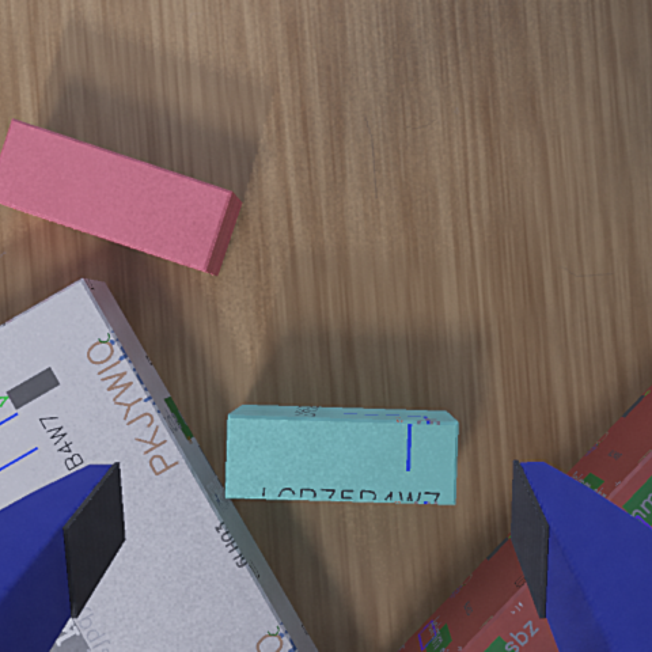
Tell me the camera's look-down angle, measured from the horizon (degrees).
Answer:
88
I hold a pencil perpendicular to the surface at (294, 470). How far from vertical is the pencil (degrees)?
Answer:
0
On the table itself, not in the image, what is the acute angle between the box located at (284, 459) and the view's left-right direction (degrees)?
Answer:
2
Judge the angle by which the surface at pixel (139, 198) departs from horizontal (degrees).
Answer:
0
